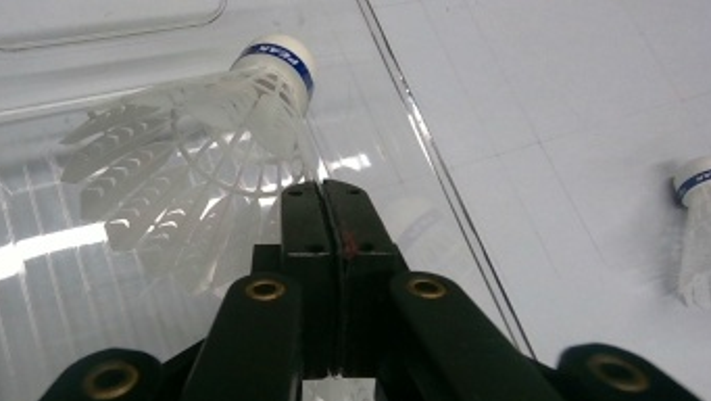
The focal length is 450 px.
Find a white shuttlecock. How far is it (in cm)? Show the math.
Position in the image: (705, 180)
Edge pixels: (705, 157), (705, 308)
Size in the image = 308 − 157 = 151 px
True size ≈ 8.1 cm
Distance from the camera = focal length × true size / size in the image = 450 × 8.1 / 151 = 24.1 cm
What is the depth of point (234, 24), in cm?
22.7
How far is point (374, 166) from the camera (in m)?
0.220
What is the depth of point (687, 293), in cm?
23.9
